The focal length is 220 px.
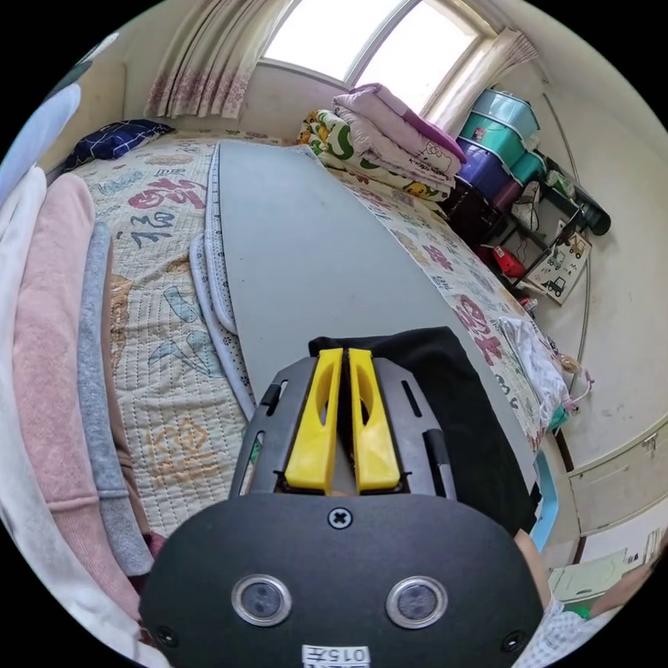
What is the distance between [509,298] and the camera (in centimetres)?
107.3

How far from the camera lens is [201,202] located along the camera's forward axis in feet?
1.460

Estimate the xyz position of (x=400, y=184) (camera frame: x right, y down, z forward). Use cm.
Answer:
(43.5, -102.1, 124.6)

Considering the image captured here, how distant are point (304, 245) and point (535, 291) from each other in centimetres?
251.5

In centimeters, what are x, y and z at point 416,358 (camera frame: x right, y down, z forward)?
(13.0, 3.8, 32.6)

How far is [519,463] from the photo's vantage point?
1.053 ft

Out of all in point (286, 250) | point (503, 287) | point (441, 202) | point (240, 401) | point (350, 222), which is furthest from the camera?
point (441, 202)

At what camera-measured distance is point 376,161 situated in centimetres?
106.6

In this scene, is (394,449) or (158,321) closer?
(394,449)

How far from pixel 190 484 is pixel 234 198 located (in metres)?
0.589

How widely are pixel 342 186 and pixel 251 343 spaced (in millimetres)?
921

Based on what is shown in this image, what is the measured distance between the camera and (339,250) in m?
0.482

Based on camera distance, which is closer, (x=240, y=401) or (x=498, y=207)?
(x=240, y=401)

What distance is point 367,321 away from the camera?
374mm

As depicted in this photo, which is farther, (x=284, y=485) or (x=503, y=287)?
(x=503, y=287)

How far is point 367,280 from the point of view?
453 mm

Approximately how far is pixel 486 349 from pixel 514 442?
0.298 m

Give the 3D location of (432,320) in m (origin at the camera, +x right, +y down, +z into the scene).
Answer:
(0.225, -0.033, 0.469)

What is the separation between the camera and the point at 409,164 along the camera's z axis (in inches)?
43.79

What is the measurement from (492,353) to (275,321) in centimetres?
64.4

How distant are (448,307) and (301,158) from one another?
3.686 feet

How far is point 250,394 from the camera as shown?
0.243m

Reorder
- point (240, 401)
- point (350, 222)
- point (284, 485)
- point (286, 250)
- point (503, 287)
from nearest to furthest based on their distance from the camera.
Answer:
point (284, 485), point (240, 401), point (286, 250), point (350, 222), point (503, 287)
